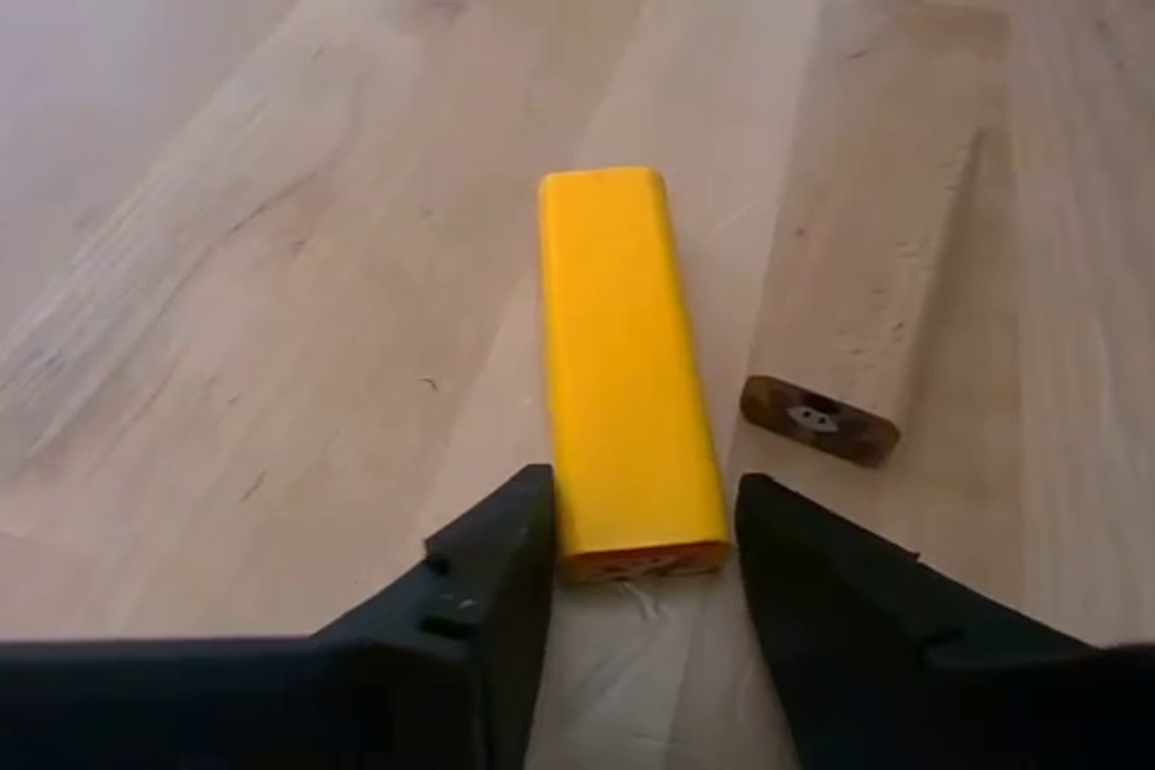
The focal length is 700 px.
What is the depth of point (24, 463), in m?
0.118
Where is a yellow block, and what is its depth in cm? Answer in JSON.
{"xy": [640, 490], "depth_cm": 10.0}
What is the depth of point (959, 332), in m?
0.130
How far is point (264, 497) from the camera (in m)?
0.114
